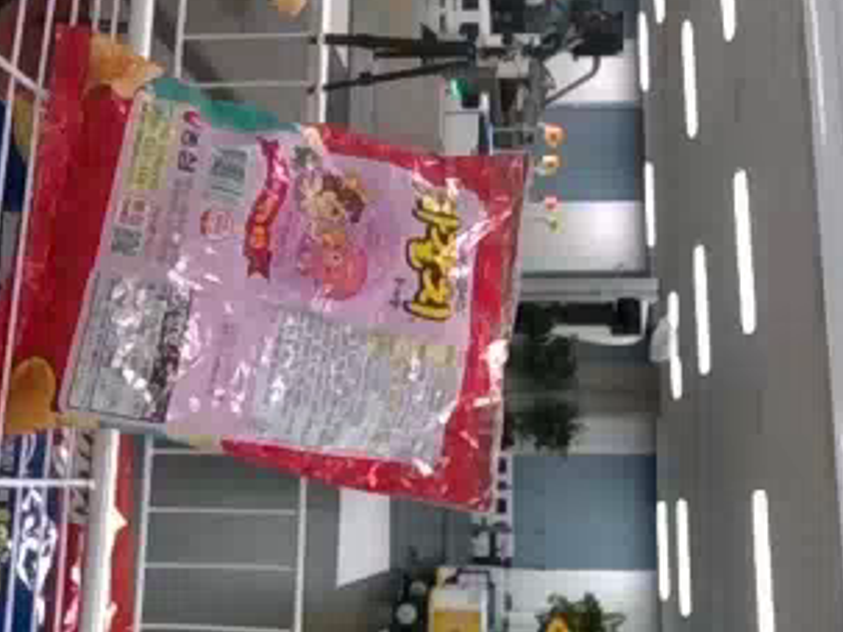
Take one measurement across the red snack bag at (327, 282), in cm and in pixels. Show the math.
Actual span ≈ 22.0 cm
Edges: (33, 233), (513, 313)
Span in the image = √((513 - 33)² + (313 - 233)²) = 487 px
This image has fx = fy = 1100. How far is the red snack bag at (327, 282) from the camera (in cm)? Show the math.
Distance from the camera = focal length · actual span / span in the image = 1100 · 22.0 / 487 = 49.7 cm
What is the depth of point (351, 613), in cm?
550.6
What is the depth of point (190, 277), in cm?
45.3
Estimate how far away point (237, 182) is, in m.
0.467
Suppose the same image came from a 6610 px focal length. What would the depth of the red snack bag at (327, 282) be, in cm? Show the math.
Distance from the camera = focal length · actual span / span in the image = 6610 · 22.0 / 487 = 298.6 cm
